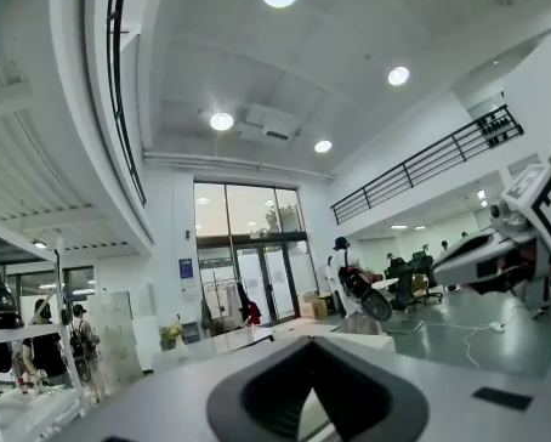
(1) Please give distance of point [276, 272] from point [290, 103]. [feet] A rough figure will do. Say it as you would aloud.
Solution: fifteen feet
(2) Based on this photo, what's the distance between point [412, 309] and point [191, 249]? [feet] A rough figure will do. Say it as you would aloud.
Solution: sixteen feet
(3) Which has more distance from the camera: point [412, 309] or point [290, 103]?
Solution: point [290, 103]
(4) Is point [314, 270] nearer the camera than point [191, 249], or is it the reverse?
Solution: point [191, 249]
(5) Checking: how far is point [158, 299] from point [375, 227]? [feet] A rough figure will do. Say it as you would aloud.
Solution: twenty-one feet
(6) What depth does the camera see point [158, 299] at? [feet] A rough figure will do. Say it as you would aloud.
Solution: eleven feet
